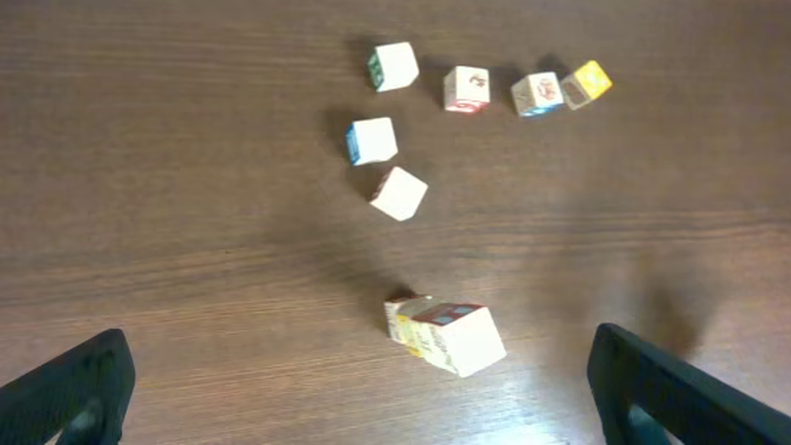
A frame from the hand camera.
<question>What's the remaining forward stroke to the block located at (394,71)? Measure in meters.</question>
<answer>Looks like 0.319 meters.</answer>
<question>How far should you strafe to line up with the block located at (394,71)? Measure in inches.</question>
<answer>I'd say 1.0 inches to the right.</answer>
